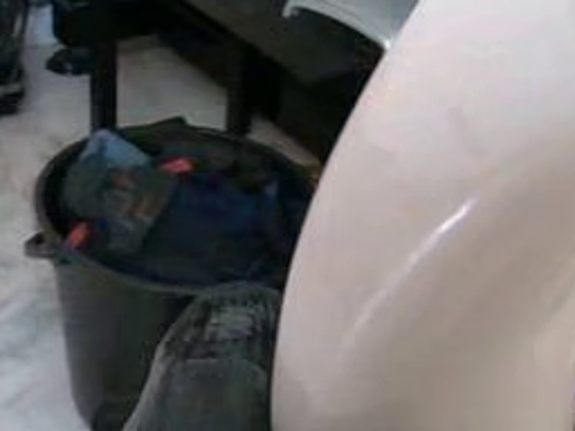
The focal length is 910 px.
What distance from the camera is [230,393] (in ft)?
0.220

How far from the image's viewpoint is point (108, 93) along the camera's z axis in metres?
1.336

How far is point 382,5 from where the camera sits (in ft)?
2.663

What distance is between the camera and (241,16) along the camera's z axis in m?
0.937

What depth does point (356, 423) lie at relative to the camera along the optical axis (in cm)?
5.9
